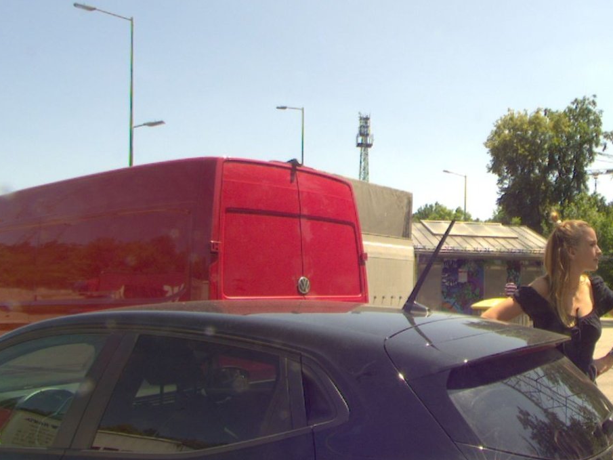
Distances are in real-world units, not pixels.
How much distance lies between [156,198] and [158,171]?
0.78 ft

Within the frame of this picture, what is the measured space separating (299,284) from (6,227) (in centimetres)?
359

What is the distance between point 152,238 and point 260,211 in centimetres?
89

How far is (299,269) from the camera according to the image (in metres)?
5.59

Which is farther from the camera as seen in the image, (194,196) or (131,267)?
(131,267)

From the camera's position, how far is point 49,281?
665 cm

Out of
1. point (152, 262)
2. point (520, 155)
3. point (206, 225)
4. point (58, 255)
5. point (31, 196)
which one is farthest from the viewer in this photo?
point (520, 155)

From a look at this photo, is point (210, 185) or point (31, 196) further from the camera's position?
point (31, 196)

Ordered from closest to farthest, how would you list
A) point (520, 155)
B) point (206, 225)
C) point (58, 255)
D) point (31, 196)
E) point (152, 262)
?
1. point (206, 225)
2. point (152, 262)
3. point (58, 255)
4. point (31, 196)
5. point (520, 155)

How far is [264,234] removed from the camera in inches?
212

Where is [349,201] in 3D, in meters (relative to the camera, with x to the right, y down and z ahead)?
(0.41, -0.25, 6.18)

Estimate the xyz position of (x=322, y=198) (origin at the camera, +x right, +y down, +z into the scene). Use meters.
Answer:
(0.15, -0.27, 5.89)

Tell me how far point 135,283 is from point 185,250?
2.13 ft

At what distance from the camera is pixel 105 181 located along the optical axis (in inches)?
246

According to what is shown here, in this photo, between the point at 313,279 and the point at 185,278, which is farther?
the point at 313,279

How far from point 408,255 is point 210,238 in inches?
188

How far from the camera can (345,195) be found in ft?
20.3

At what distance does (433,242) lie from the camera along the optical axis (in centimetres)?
2846

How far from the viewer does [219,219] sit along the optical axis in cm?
516

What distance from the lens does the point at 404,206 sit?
30.9 feet

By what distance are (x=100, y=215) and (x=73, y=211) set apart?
0.50 m

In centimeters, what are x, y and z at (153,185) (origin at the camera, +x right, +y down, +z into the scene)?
(-121, -33, 569)

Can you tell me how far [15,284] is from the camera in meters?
7.11
